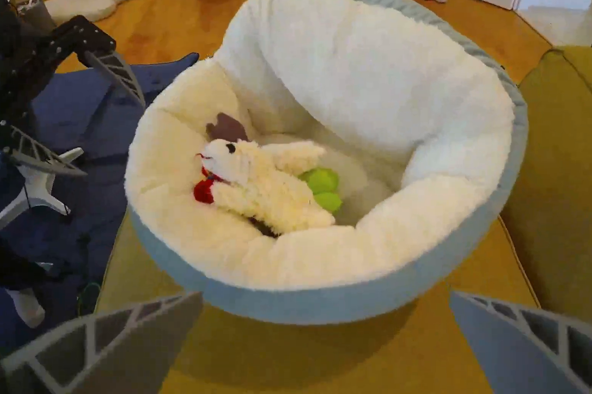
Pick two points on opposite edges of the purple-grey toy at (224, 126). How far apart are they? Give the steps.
Physical span ≈ 5.7 cm
Endpoints: (206, 125), (245, 129)
Span in the image = sqrt((245 - 206)^2 + (129 - 125)^2) = 39 px
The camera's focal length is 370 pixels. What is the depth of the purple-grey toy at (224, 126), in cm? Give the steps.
Distance = focal length * physical span / span in the image = 370 * 5.7 / 39 = 54.1 cm
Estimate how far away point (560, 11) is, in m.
2.895
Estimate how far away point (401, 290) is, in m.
0.345
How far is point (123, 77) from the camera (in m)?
0.330
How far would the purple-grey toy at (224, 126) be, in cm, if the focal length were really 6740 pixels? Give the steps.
Distance = focal length * physical span / span in the image = 6740 * 5.7 / 39 = 985.1 cm
